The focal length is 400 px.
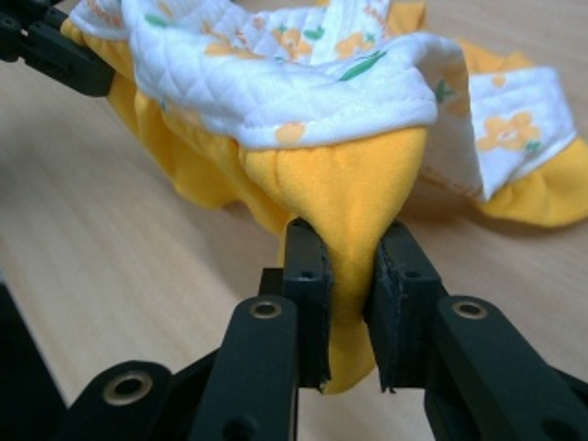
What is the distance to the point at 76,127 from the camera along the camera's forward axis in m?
0.314

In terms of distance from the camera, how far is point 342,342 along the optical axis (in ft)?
0.323

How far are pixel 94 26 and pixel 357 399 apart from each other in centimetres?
20.3

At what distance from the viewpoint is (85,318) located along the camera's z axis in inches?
8.21

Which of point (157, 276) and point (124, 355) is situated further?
point (157, 276)

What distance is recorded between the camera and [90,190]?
0.267 m

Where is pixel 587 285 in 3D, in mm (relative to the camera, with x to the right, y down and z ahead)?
(123, 27, 161)

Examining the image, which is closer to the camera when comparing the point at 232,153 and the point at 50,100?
the point at 232,153

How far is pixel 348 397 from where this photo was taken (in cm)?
15.7

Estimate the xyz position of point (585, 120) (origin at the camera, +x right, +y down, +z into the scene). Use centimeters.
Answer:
(15.8, -5.4, 21.0)

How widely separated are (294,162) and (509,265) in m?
0.129

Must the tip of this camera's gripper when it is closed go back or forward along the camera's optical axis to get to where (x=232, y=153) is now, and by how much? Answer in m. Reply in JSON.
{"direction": "forward", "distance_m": 0.026}

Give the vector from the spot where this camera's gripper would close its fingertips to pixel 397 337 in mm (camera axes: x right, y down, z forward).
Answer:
(7, 16, -36)

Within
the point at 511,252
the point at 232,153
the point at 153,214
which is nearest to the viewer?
the point at 232,153

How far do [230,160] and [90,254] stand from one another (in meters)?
0.138

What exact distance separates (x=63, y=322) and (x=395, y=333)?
0.197 m

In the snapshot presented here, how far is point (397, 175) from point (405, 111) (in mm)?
15

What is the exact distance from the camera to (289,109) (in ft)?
0.320

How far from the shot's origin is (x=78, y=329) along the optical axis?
8.10 inches

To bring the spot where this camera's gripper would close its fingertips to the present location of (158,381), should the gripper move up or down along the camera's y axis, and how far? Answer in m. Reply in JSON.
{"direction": "down", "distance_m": 0.017}

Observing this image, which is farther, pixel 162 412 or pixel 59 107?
pixel 59 107

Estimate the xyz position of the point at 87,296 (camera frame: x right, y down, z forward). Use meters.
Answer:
(-0.110, 0.041, 0.217)

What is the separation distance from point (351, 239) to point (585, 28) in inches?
10.68

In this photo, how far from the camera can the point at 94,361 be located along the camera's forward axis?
19.3cm

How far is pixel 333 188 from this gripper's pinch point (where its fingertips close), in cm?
2.3

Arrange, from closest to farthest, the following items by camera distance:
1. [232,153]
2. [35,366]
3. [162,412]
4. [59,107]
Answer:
[162,412] < [232,153] < [35,366] < [59,107]

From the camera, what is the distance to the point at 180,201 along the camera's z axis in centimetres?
24.2
